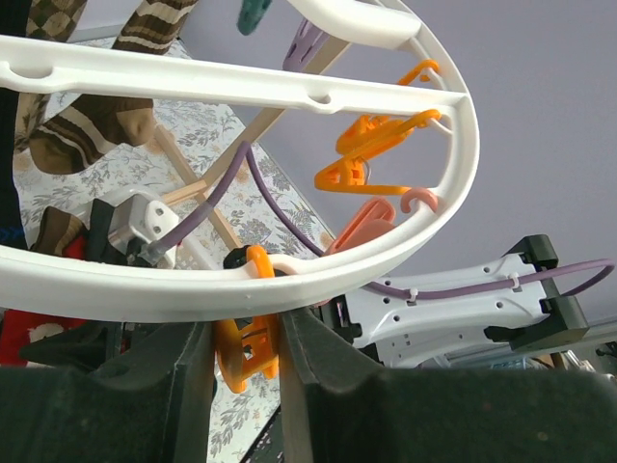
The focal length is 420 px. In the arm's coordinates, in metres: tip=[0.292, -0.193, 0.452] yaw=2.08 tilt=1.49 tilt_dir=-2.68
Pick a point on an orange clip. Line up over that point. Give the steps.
Orange clip: pixel (247, 348)
Where the gripper would land: (30, 441)
Offset right in the picture ≈ -0.008 m (measured parallel to the ground, though from here the point appears right of the landing spot)
Offset up in the picture ≈ -0.027 m (measured parallel to the ground, though from here the point appears above the landing spot)
Picture right, in the arm's axes = (cos(yaw), sin(yaw)) = (cos(2.08), sin(2.08)) = (-0.487, 0.873)
Picture up, in the arm's axes = (-sin(yaw), cos(yaw)) = (-0.873, -0.487)
Move = offset right × picture right + offset up × picture up = -0.008 × (-0.487, 0.873) + (-0.027) × (-0.873, -0.487) = (0.027, 0.006) m
Goal = tip + move = (0.292, -0.193) + (0.027, 0.006) = (0.319, -0.187) m
Distance to move = √(0.027² + 0.006²) = 0.028 m
Lined up before moving (within 0.02 m)? 0.028 ≥ 0.02, so no
